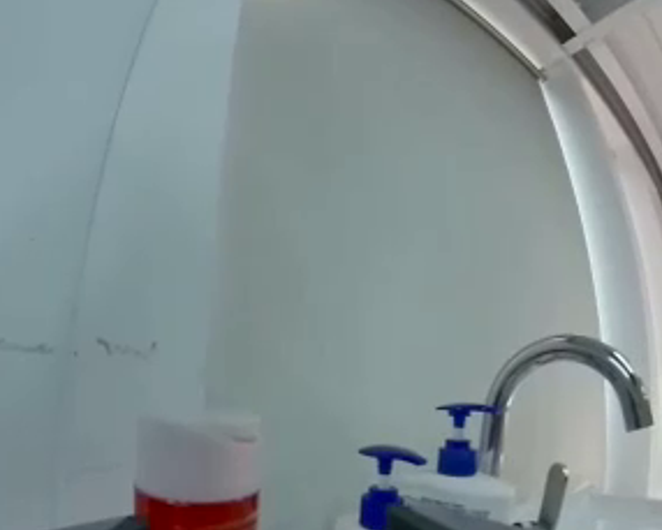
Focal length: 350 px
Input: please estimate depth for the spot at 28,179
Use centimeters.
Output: 20 cm.
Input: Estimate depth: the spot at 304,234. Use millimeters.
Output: 518 mm.
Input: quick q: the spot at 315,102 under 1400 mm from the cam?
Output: Yep.
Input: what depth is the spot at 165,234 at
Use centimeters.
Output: 24 cm.
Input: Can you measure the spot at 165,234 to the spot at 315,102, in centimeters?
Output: 49 cm.
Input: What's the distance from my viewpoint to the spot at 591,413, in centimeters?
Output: 106 cm.
